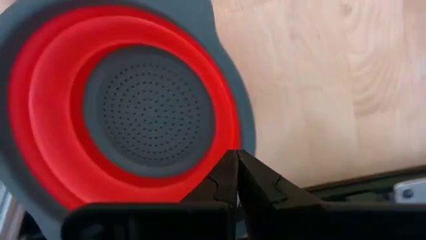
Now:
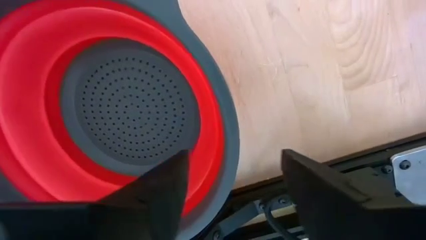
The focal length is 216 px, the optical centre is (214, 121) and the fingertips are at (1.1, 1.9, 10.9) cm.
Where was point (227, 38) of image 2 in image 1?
[249, 55]
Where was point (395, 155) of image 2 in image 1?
[399, 183]
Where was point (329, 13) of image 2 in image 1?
[347, 43]
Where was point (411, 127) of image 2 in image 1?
[414, 157]
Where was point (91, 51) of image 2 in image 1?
[117, 56]
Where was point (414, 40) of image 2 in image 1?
[424, 75]
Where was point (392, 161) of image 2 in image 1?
[395, 189]
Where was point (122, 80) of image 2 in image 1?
[143, 84]
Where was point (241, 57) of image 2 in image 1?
[260, 75]
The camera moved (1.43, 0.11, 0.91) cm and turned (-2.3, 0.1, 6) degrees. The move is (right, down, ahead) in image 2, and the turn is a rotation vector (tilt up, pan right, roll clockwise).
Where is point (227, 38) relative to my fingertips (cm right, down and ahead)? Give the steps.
Same point in image 1: (249, 55)
Lens distortion: small
Corrected for the turn = (249, 55) rotated by (2.3, -0.1, -6) degrees = (241, 42)
Shift in x = 241 - 227 = 14 px
Pixels from centre = 241 - 214 = 27 px
Depth = (focal length × move right - pixels from centre × move ahead) / shift = (216 × 1.43 - 27 × 0.91) / 14 = (308.88 - 24.57) / 14 = 284.31 / 14 = 20.3 cm
Right of the camera = (x - centre x) × depth / focal length = (227 - 214) × 20.3 / 216 = 1.2 cm
Down from the camera = (y - centre y) × depth / focal length = (38 - 121) × 20.3 / 216 = -7.8 cm
Offset = (right, down, depth) - fingertips = (1.2, -7.8, 20.3) - (1.1, 1.9, 10.9) = (0.1, -9.7, 9.4) cm
Would the fingertips close on that exact spot? no
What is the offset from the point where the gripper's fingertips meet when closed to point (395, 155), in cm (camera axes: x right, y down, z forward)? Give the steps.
Same point in image 1: (399, 183)
Lens distortion: small
Corrected for the turn = (399, 183) rotated by (2.3, -0.1, -6) degrees = (402, 154)
Shift in x = 402 - 395 = 7 px, too small to triangulate
Depth by eye ≈ 21.2 cm
Right of the camera ≈ 18.1 cm
Down from the camera ≈ 3.4 cm
Offset = (right, down, depth) - fingertips = (18.1, 3.4, 21.2) - (1.1, 1.9, 10.9) = (17.0, 1.5, 10.3) cm
Would the fingertips close on that exact spot? no
